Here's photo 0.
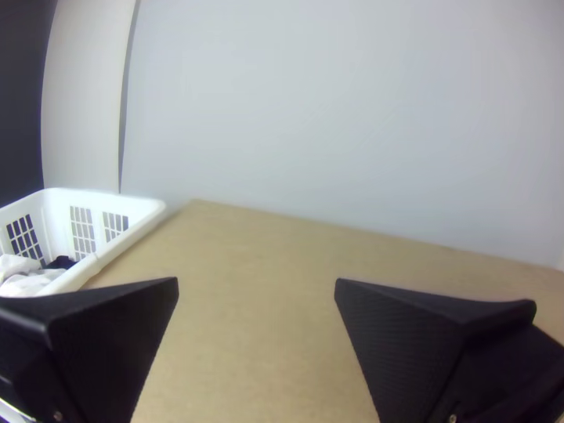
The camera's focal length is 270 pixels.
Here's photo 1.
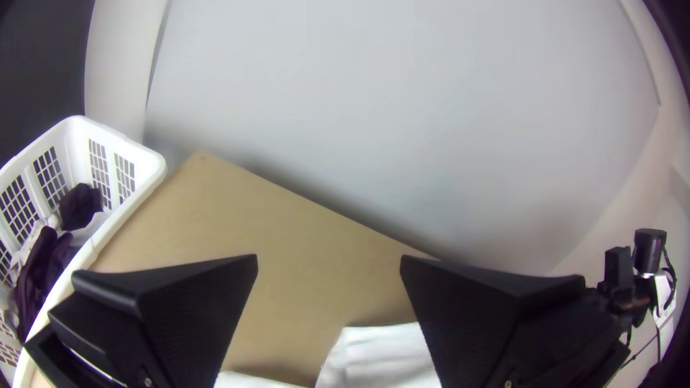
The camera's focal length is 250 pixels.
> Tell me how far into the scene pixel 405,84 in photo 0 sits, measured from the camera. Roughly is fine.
623 millimetres
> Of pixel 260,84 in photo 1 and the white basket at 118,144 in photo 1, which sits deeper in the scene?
pixel 260,84 in photo 1
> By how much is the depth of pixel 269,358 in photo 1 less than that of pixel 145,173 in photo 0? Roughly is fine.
566 millimetres
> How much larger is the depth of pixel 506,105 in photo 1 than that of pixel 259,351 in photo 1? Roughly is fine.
236 millimetres
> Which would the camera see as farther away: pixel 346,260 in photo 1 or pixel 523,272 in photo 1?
pixel 523,272 in photo 1
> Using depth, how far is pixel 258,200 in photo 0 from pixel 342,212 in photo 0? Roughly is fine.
251 millimetres
